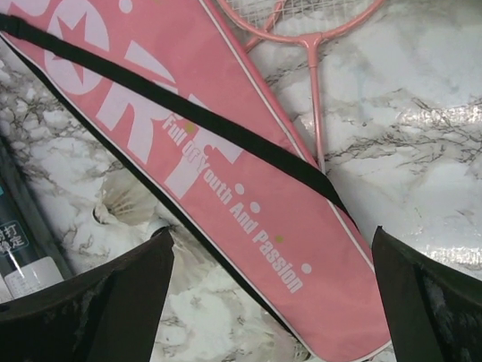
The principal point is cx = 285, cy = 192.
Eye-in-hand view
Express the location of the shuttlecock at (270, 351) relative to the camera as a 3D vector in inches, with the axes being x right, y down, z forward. (-0.6, 6.1, 13.4)
